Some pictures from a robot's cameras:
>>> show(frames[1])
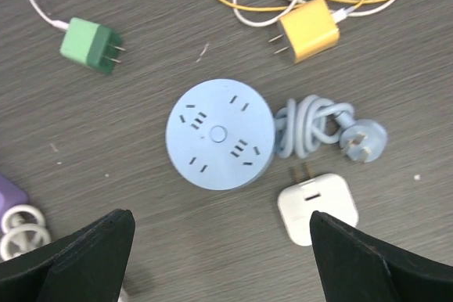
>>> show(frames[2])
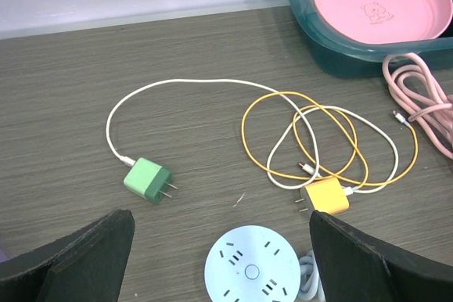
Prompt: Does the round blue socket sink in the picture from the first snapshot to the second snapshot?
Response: yes

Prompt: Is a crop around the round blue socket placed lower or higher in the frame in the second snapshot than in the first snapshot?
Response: lower

